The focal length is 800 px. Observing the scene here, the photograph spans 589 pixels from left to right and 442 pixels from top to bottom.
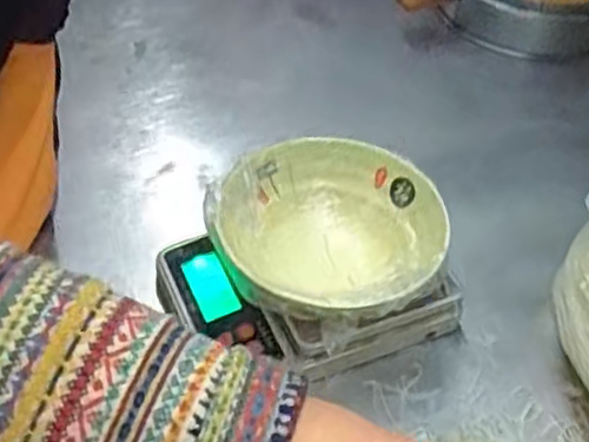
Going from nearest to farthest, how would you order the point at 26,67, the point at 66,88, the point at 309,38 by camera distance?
the point at 26,67 < the point at 66,88 < the point at 309,38

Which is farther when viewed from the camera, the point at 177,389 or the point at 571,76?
the point at 571,76

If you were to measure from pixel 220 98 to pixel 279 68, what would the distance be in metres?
0.08

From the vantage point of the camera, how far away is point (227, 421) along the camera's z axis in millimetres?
260

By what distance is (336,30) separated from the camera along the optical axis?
95.2cm

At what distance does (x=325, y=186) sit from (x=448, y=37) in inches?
15.01

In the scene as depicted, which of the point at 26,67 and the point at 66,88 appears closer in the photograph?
the point at 26,67

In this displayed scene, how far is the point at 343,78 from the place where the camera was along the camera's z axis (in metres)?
0.91

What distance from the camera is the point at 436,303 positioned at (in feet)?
2.07

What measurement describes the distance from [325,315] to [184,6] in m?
0.53

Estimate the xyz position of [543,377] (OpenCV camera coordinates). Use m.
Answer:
(0.200, 0.126, 0.634)

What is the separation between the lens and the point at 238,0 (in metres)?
0.98

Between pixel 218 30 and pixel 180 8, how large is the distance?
5.9 centimetres

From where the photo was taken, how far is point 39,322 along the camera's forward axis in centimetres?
26.8

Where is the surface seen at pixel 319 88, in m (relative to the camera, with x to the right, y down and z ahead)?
(0.029, -0.149, 0.899)

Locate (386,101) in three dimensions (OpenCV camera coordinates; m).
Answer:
(0.103, -0.133, 0.888)

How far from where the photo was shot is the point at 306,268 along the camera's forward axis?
2.036 ft

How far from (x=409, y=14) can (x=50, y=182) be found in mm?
479

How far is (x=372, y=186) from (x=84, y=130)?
31.8cm

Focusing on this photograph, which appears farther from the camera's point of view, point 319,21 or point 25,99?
point 319,21

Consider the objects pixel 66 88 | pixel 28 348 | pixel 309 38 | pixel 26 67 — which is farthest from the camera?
pixel 309 38

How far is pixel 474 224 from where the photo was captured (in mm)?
776

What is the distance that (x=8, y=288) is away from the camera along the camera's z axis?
0.27 meters
